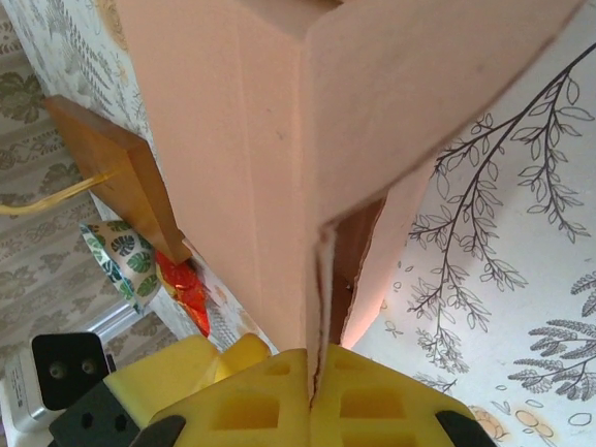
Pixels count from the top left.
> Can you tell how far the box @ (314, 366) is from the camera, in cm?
The depth is 7.6 cm.
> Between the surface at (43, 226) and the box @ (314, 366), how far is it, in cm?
approx 66.9 cm
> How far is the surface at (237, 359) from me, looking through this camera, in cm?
Depth: 19.8 cm.
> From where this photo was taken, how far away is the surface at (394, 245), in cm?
Roughly 14.9 cm from the viewpoint.
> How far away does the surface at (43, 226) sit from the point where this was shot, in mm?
618 mm, roughly.
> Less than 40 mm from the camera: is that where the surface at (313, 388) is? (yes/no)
No
